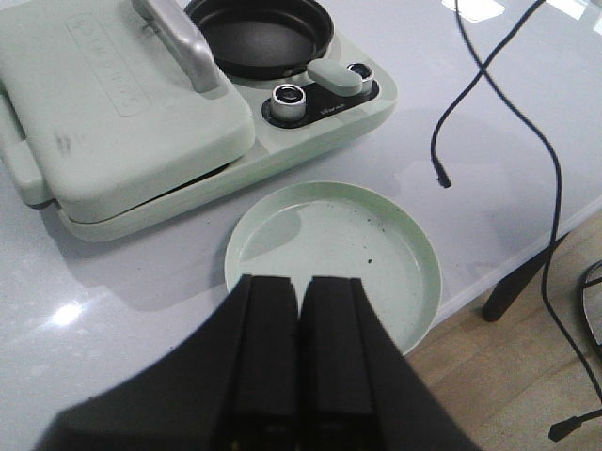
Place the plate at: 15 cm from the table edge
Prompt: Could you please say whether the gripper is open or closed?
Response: The gripper looks closed, or very nearly so.

Prompt: Check which of the spot at (572, 326) and the cooker lid at (111, 84) is farther from the camera.
Response: The spot at (572, 326).

Prompt: What depth would a depth sensor at the camera report for the green plate at (414, 283)?
Response: About 0.407 metres.

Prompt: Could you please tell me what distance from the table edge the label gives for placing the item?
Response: The label gives 15 cm from the table edge.

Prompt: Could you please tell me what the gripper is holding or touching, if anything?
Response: The gripper does not appear to be holding anything.

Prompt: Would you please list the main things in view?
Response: Cooker, black pan, plate, cable, table, gripper

